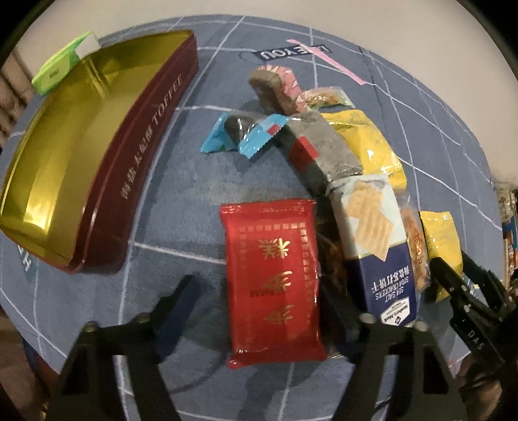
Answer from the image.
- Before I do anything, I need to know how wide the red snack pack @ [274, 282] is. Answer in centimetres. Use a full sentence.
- The width across the red snack pack @ [274, 282] works out to 5.0 cm.
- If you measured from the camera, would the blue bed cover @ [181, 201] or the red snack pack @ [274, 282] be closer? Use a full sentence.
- Looking at the blue bed cover @ [181, 201] and the red snack pack @ [274, 282], the camera sits closer to the red snack pack.
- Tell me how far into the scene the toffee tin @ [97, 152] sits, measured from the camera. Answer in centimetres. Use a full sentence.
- From the viewpoint of this photo, the toffee tin @ [97, 152] is 13.1 cm away.
